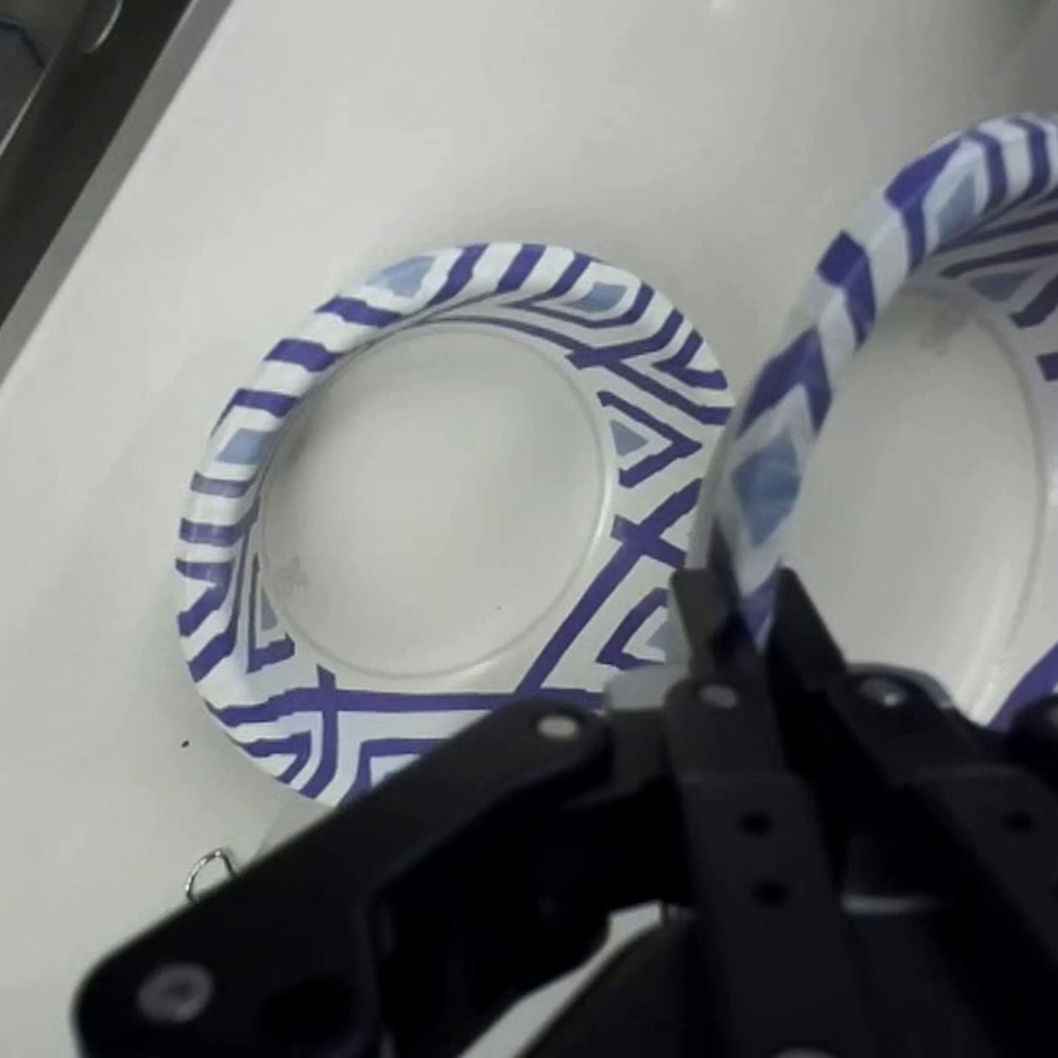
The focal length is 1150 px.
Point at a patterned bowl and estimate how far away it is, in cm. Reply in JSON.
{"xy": [438, 529], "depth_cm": 31.0}
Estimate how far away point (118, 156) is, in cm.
27.1
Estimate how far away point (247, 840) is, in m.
0.326
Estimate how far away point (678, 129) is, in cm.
31.2
